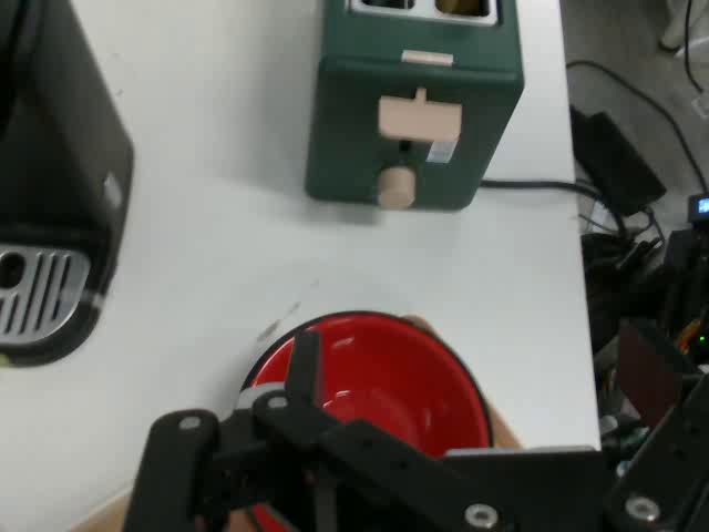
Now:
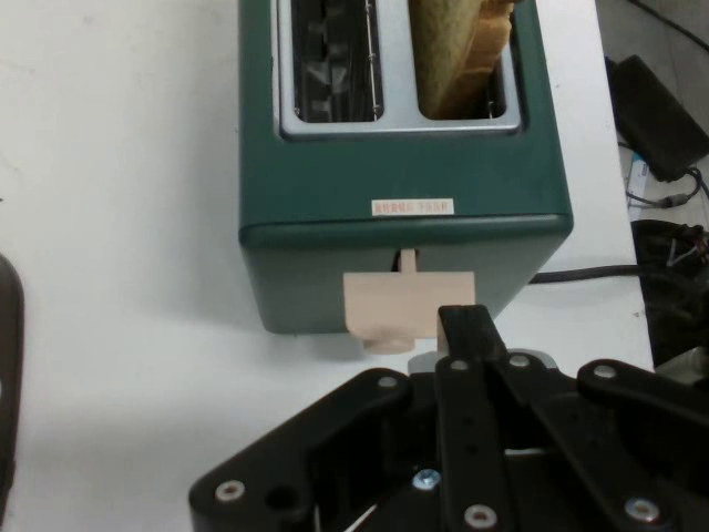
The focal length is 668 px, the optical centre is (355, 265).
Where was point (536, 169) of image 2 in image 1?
[505, 47]
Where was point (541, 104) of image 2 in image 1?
[511, 15]
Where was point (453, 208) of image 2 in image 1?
[453, 61]
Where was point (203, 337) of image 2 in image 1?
[259, 197]
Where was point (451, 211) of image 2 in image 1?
[451, 63]
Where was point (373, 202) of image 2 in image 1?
[404, 50]
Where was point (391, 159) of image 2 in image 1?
[417, 31]
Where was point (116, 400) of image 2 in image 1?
[194, 230]
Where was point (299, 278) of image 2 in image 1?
[348, 114]
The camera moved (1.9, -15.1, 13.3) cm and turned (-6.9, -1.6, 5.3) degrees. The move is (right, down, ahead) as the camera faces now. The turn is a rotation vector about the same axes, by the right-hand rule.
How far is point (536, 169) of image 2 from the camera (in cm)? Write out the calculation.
Same point in image 1: (505, 47)
Lens distortion: small
With the camera's turn undone = (505, 47) rotated by (6.9, 1.6, -5.3) degrees = (507, -63)
Disparity in y = -63 − 169 = -232 px
Pixels from centre = -63 − 265 = -328 px
Depth = (focal length × move down − pixels from centre × move ahead) ÷ disparity = (668 × (-15.1) − (-328) × 13.3) ÷ (-232) = (-10086.8 − (-4362.4)) ÷ (-232) = -5724.4 ÷ (-232) = 24.7 cm
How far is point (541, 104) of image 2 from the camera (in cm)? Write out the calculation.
Same point in image 1: (511, 15)
Lens distortion: small
With the camera's turn undone = (511, 15) rotated by (6.9, 1.6, -5.3) degrees = (511, -99)
Disparity in y = -99 − 104 = -203 px
Pixels from centre = -99 − 265 = -364 px
Depth = (focal length × move down − pixels from centre × move ahead) ÷ disparity = (668 × (-15.1) − (-364) × 13.3) ÷ (-203) = (-10086.8 − (-4841.2)) ÷ (-203) = -5245.6 ÷ (-203) = 25.8 cm
